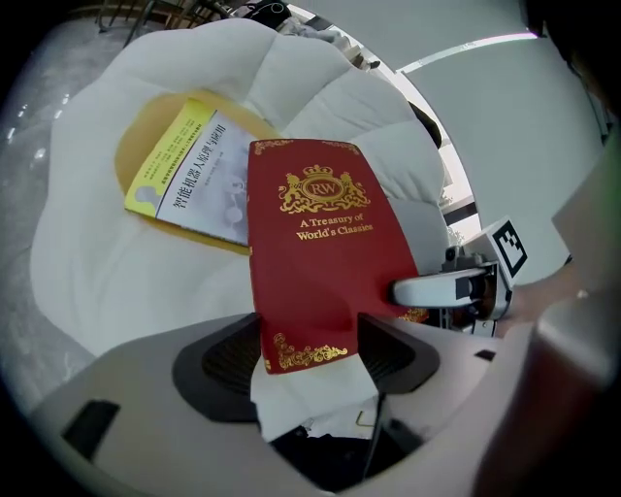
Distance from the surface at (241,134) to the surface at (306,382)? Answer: Roughly 15.6 in
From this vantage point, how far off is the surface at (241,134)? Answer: Roughly 7.9 in
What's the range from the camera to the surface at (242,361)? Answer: Roughly 2.4 in
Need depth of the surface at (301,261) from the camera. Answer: Roughly 4.4 in
